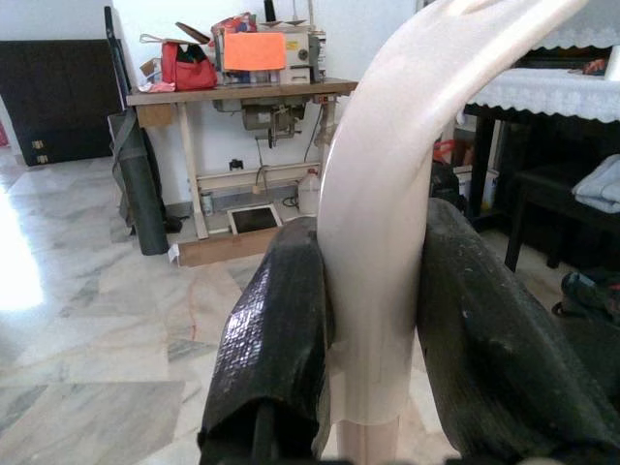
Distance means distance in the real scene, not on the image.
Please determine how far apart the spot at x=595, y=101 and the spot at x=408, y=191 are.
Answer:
139.2 cm
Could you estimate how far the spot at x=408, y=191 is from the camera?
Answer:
6.6 cm
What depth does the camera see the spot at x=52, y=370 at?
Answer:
113.3 cm
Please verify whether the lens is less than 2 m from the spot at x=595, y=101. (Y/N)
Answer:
Y
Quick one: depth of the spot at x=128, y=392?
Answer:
105.5 cm
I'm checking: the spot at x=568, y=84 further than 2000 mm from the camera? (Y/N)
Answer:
N
